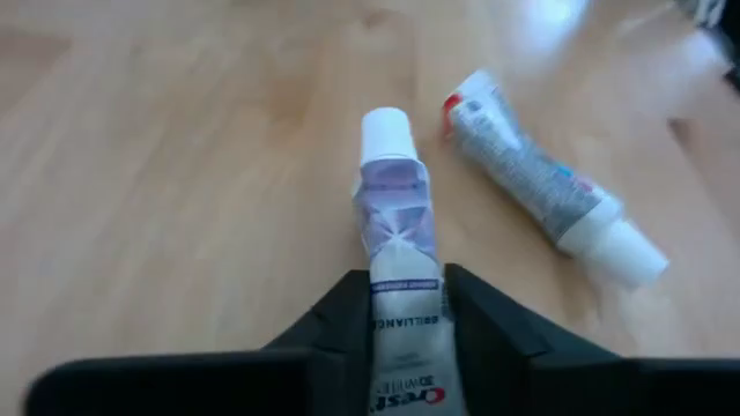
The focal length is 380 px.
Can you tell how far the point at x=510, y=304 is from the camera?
I'd estimate 7.8 cm.
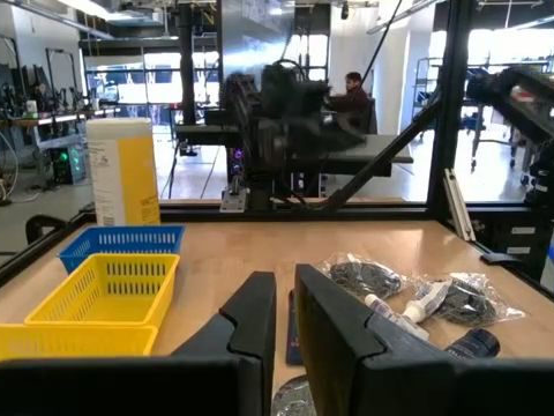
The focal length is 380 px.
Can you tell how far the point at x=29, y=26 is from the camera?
I'd estimate 384.5 cm.
